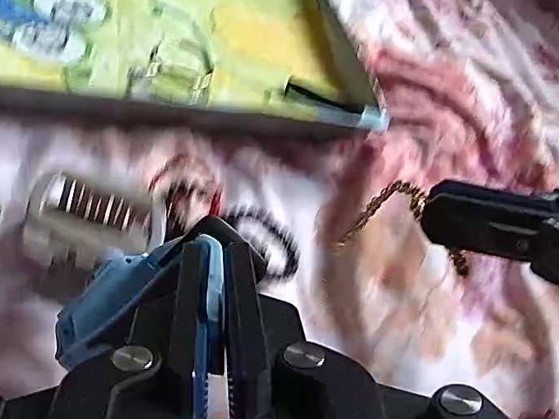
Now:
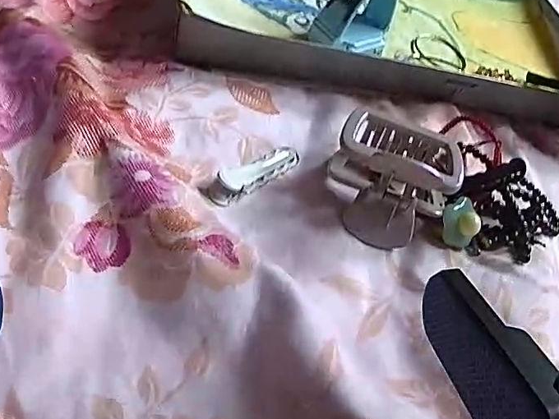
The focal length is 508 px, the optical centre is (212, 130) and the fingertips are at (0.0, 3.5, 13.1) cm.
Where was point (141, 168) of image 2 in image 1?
out of view
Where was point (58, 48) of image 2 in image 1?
out of view
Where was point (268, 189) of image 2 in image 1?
out of view
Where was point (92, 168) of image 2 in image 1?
out of view
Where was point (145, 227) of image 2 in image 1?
out of view
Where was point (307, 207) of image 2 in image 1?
[2, 275]
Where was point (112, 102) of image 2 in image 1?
out of view
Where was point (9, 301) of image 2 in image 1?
out of view
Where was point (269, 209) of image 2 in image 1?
out of view
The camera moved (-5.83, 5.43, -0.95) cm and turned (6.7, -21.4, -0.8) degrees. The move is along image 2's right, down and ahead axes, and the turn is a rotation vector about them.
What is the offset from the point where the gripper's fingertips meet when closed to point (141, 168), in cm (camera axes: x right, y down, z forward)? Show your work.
Match in image 1: out of view, so can't triangulate
Depth ~ 20.4 cm
Right of the camera = (x - centre x) * depth / focal length = (141 - 212) * 20.4 / 508 = -2.9 cm
Down from the camera = (y - centre y) * depth / focal length = (168 - 130) * 20.4 / 508 = 1.5 cm
Offset = (right, down, depth) - fingertips = (-2.9, 1.5, 20.4) - (0.0, 3.5, 13.1) = (-2.9, -2.0, 7.3) cm
Between the fingers? no
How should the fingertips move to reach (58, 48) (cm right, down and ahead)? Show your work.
Match in image 1: out of view, so can't triangulate
Depth ~ 27.0 cm
Right of the camera ~ -8.5 cm
Down from the camera ~ -4.6 cm
Offset = (right, down, depth) - fingertips = (-8.5, -4.6, 27.0) - (0.0, 3.5, 13.1) = (-8.5, -8.1, 13.9) cm
Between the fingers? no
